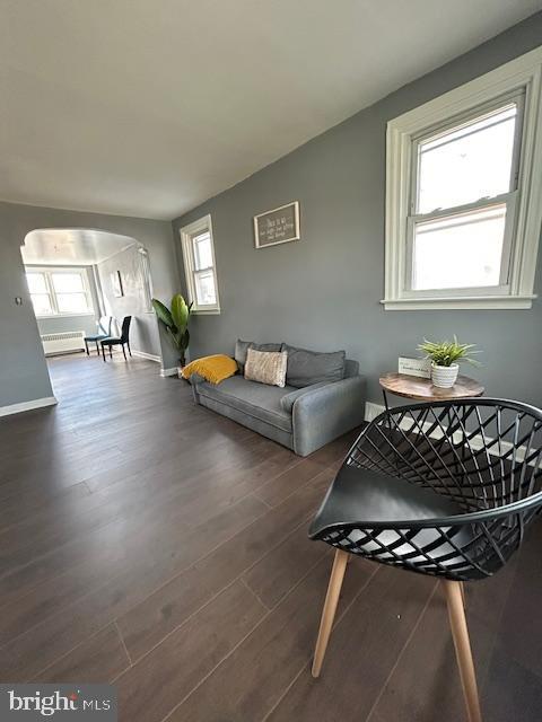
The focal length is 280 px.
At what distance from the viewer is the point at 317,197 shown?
261 centimetres

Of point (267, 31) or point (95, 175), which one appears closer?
point (267, 31)

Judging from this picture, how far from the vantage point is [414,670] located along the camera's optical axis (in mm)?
909

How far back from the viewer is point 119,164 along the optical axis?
8.87 feet

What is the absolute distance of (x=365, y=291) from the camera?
245 centimetres

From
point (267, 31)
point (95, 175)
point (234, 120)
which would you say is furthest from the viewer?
point (95, 175)

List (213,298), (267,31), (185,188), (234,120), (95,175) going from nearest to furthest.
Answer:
(267,31) → (234,120) → (95,175) → (185,188) → (213,298)

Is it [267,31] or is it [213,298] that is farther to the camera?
[213,298]

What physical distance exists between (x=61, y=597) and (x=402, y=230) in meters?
2.94

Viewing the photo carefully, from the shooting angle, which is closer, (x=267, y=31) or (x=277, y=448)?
(x=267, y=31)

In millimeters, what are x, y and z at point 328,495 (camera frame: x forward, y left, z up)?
(1041, -211, -500)

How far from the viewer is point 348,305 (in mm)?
2582

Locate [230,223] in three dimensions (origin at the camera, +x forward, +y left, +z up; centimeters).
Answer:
(360, 51, 176)

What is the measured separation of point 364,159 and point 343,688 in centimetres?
302

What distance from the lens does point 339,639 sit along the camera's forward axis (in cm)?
101

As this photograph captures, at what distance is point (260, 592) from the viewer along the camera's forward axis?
46.6 inches

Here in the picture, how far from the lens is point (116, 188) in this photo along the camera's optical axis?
3244mm

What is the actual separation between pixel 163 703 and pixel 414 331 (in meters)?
2.38

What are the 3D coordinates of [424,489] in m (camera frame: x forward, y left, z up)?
(1.10, -0.60, -0.50)

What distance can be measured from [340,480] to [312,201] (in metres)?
2.52

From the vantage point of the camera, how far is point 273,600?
3.77 feet

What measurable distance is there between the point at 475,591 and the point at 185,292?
4.87m

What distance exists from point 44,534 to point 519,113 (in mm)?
3610
